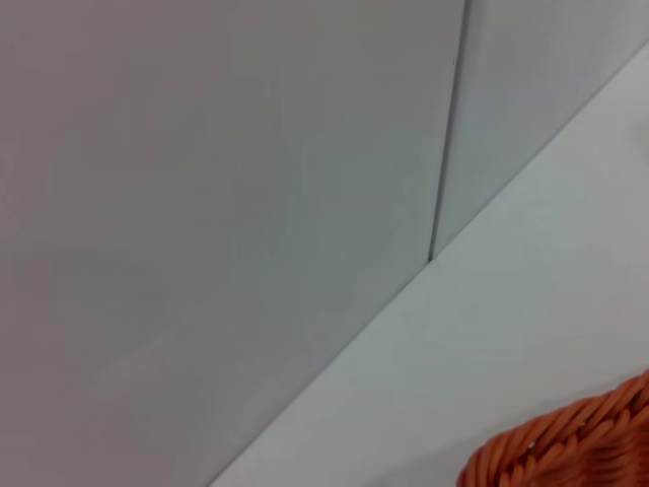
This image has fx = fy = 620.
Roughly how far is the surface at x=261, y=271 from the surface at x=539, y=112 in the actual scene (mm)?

238

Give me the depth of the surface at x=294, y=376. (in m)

0.287

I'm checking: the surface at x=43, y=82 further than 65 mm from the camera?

yes

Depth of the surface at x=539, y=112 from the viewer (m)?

0.375

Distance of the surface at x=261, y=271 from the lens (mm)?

218

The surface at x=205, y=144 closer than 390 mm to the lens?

yes

